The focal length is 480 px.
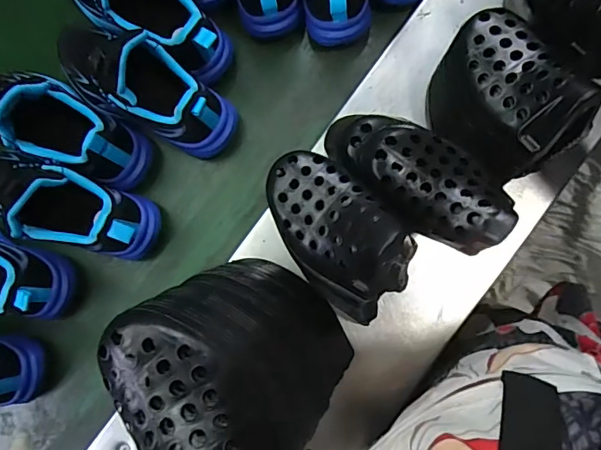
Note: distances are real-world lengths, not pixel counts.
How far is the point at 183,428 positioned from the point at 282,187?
0.179 m

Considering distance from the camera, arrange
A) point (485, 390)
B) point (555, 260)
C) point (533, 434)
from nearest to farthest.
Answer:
point (533, 434) < point (485, 390) < point (555, 260)

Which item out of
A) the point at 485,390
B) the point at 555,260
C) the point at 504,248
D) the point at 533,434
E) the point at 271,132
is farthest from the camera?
the point at 555,260

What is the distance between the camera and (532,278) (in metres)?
0.848

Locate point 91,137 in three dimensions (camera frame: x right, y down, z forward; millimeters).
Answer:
(-201, -84, 460)

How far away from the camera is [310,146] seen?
545 mm

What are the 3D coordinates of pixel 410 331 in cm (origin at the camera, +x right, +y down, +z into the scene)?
(11.6, 11.2, 50.9)

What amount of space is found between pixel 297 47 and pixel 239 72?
0.075m

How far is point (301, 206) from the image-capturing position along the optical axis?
0.360m

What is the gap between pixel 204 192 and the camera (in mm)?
564

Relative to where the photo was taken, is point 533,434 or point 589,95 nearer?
point 533,434

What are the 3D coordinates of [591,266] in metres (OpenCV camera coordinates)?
(0.443, 0.063, 0.743)

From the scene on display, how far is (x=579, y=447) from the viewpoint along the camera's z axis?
270 mm

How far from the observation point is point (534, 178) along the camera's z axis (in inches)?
20.07

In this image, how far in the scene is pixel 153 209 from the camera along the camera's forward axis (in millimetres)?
535

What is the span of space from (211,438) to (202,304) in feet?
0.296

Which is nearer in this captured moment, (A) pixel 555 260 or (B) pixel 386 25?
(B) pixel 386 25

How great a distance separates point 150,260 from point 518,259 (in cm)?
60.2

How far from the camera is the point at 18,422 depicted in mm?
552

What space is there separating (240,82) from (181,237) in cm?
19.8

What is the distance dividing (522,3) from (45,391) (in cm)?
63.8

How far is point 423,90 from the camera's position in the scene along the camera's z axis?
52.8cm

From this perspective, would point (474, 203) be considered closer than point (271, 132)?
Yes
